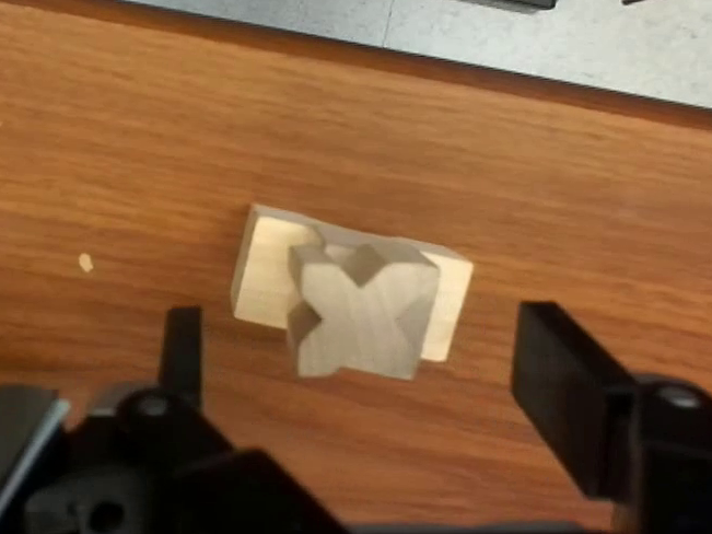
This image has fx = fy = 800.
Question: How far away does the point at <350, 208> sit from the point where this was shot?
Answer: The distance from the camera to the point at <350, 208> is 247 mm.

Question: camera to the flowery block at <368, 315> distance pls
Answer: The distance from the camera to the flowery block at <368, 315> is 194 mm.

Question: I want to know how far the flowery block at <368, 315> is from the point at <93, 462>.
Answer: distance from the flowery block at <368, 315> to the point at <93, 462> is roughly 93 mm

